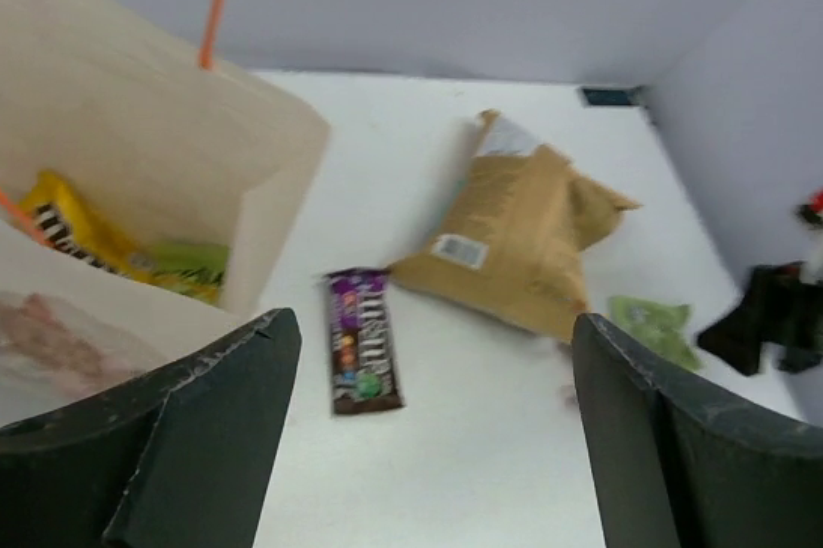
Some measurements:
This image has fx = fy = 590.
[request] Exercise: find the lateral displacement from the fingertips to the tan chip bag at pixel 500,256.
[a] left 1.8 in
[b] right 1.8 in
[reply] b
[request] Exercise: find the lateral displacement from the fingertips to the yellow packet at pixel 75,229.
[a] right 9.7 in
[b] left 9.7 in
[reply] b
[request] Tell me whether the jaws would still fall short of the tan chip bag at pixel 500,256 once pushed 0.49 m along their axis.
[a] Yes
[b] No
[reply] b
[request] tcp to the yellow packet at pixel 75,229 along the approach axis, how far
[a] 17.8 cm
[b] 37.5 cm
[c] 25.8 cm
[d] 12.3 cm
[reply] a
